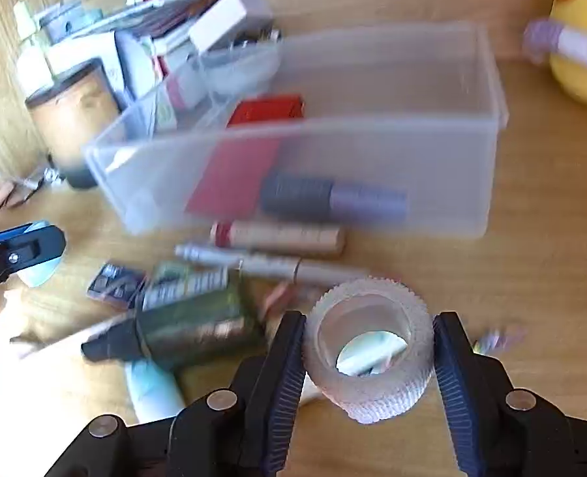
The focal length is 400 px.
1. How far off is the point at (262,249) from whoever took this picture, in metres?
0.236 m
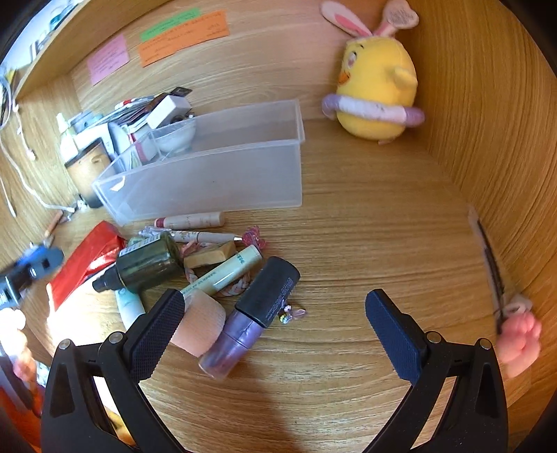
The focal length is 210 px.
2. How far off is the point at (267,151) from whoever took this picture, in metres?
0.167 m
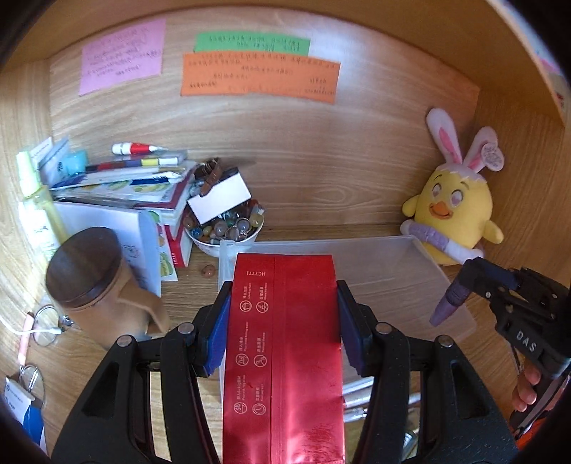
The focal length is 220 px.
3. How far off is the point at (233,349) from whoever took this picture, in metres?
0.085 m
